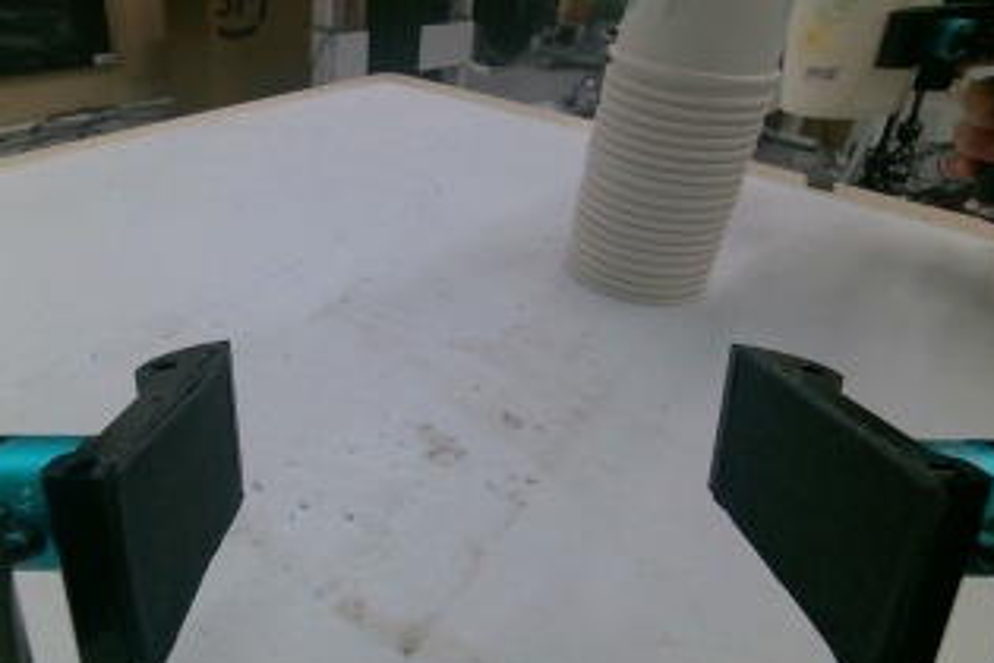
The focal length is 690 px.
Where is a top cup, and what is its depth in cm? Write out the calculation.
Location: (698, 36)
Endpoints: (616, 37), (784, 37)
Apparent size = 784 − 616 = 168 px
Physical size ≈ 6.4 cm
Distance from the camera = focal length × physical size / apparent size = 690 × 6.4 / 168 = 26.3 cm
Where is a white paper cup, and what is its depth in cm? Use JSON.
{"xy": [837, 86], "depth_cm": 31.9}
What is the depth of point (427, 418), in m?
0.244
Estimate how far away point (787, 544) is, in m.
0.090
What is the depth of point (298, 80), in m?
2.598
